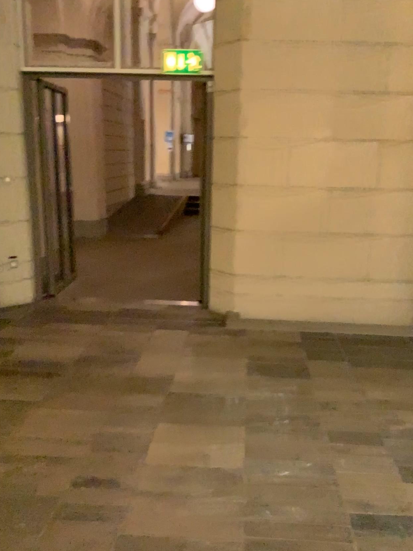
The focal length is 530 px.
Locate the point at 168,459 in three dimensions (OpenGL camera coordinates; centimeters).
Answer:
(-19, -92, -265)

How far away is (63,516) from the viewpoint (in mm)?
2230

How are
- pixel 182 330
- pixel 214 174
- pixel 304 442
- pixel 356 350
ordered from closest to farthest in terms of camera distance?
pixel 304 442, pixel 356 350, pixel 182 330, pixel 214 174

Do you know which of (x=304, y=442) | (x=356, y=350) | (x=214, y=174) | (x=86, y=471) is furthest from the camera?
(x=214, y=174)

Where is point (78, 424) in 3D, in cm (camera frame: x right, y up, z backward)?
(-71, -83, -297)

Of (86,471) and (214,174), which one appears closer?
(86,471)

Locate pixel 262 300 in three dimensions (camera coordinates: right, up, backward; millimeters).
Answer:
(518, -234, -4916)

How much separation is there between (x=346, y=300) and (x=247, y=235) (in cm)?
109

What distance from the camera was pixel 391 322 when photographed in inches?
187

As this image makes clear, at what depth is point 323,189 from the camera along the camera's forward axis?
4.66m

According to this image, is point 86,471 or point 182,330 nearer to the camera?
point 86,471

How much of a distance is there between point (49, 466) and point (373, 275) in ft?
10.8

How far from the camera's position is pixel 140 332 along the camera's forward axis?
4450mm

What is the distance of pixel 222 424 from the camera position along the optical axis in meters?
2.99

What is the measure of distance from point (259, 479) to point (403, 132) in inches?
130

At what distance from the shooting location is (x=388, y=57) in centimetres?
438

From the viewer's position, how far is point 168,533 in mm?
2128

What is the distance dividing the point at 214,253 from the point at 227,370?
58.8 inches

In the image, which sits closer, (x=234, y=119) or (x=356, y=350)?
(x=356, y=350)

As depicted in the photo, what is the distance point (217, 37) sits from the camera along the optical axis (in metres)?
4.59

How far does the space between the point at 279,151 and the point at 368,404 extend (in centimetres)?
235

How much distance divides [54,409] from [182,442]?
2.78 ft

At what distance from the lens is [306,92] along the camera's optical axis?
177 inches
